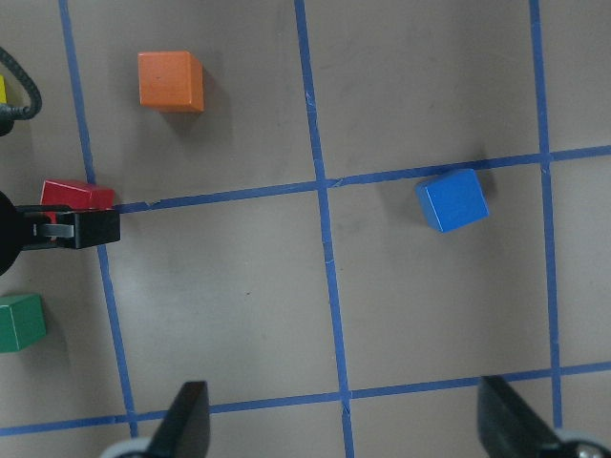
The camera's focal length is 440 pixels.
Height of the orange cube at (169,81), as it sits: 1.9 inches
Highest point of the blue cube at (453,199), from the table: 2.0 inches
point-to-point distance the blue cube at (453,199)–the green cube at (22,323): 18.1 inches
